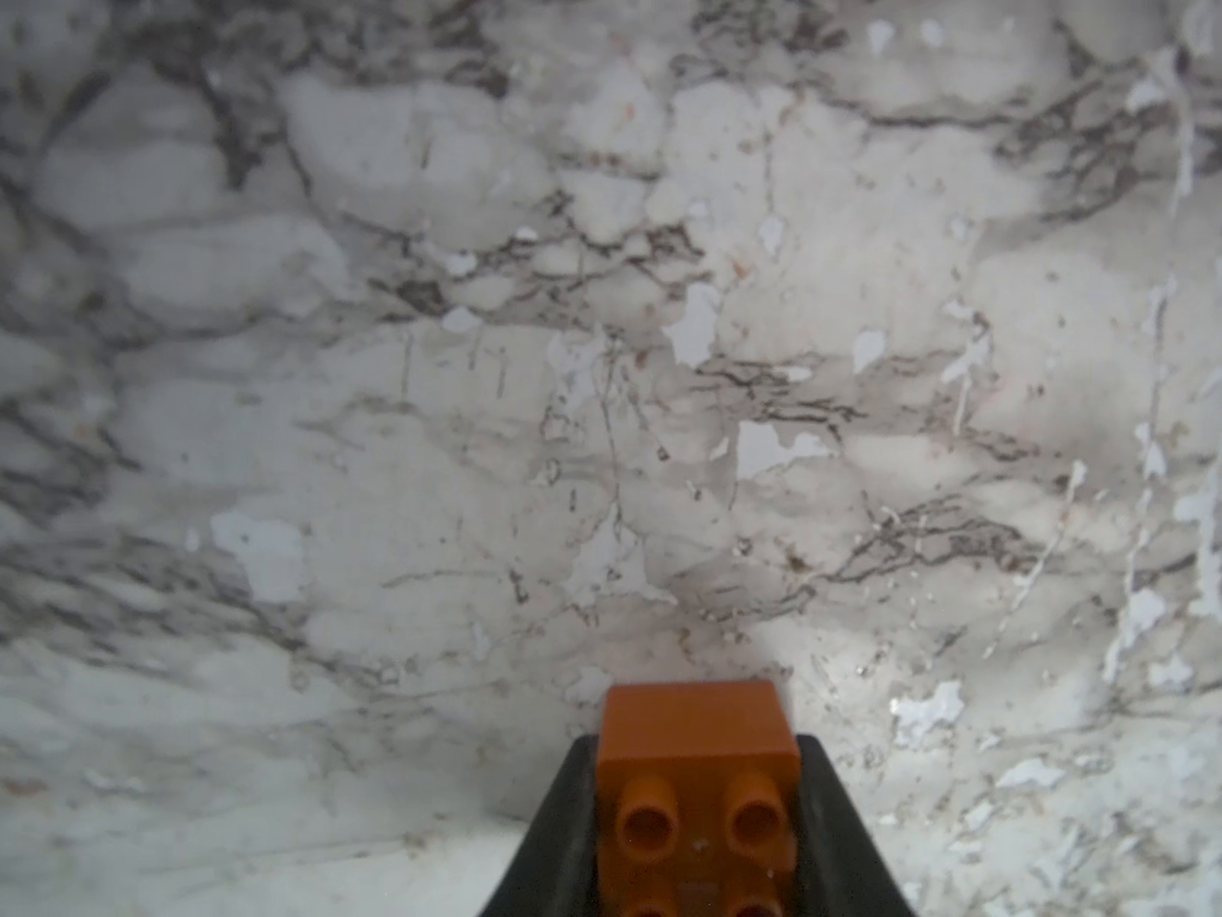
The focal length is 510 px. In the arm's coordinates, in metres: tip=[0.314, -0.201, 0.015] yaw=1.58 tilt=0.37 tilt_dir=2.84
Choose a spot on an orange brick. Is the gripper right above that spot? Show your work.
Orange brick: pixel (698, 755)
Where the gripper would land: (683, 758)
Offset right in the image ≈ 0.001 m
Offset up in the image ≈ 0.012 m
Image right, in the arm's axes = (cos(yaw), sin(yaw)) = (cos(1.58), sin(1.58)) = (-0.009, 1.000)
Image up, in the arm's axes = (-sin(yaw), cos(yaw)) = (-1.000, -0.009)
Move = offset right * image right + offset up * image up = 0.001 * (-0.009, 1.000) + 0.012 * (-1.000, -0.009) = (-0.012, 0.001) m
Target = tip + move = (0.314, -0.201) + (-0.012, 0.001) = (0.302, -0.200) m
Length of the move = sqrt((-0.012)^2 + 0.001^2) = 0.012 m
Lined up (within 0.02 m)? 0.012 < 0.02, so yes
